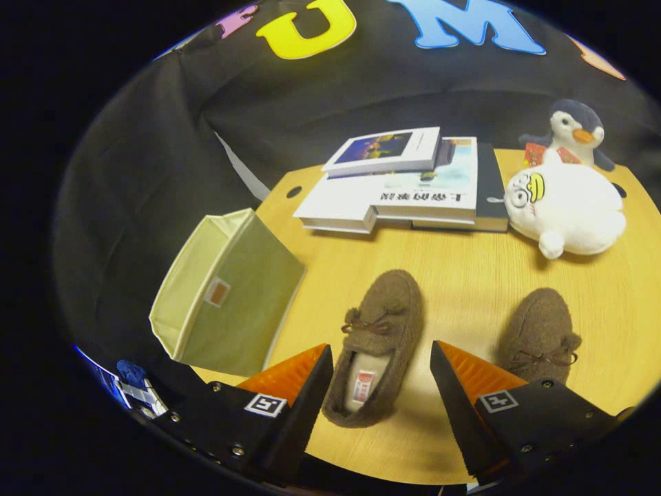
- Checking: how far is the storage box at (226, 296) from my camera right now? (Unit: m) Tell me briefly.
- Roughly 0.286 metres from the viewpoint.
- Estimate the camera's range to the white plush toy at (564, 207). (Unit: m) Tell me briefly.
- About 0.156 metres.
- Give me the range from the camera to point (261, 281). (Unit: m) Tell me briefly.
- Depth: 0.342 metres.
- Depth of the wooden table at (471, 275) from the viewer? (Unit: m) Tell me briefly.
- Depth: 0.263 metres.
- How much further from the camera does point (223, 127) appear to be than point (517, 316)? (Unit: m) Tell me briefly.
- 0.620 metres more distance.
- Estimate how far from the lens point (396, 263) is. (Unit: m) Tell me briefly.
- Estimated at 0.341 metres.
- What's the camera depth reading for point (539, 245)? (Unit: m) Tell me briefly.
- That's 0.194 metres.
- What is the distance between the camera and point (518, 120)? (Unit: m) Tell me briefly.
- Looks like 0.315 metres.
